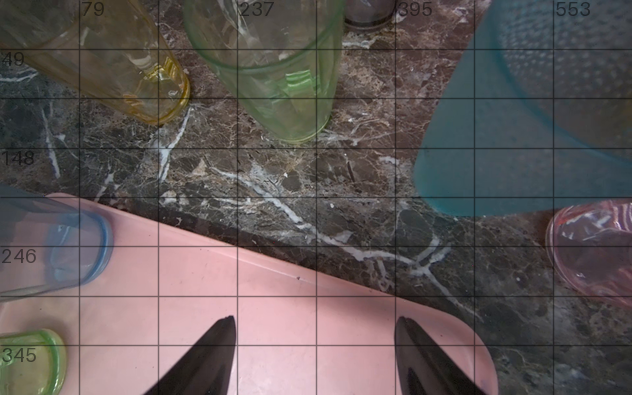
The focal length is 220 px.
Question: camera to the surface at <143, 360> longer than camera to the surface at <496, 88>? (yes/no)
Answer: yes

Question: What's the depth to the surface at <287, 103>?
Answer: 129 millimetres

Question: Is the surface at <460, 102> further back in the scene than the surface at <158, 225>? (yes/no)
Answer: no

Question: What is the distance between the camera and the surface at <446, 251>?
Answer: 160 millimetres

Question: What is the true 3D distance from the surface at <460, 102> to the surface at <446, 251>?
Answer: 110 millimetres

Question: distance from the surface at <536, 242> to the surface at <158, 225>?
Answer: 283 millimetres

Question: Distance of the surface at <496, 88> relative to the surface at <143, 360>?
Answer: 255 millimetres

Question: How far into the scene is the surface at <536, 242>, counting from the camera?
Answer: 154 millimetres

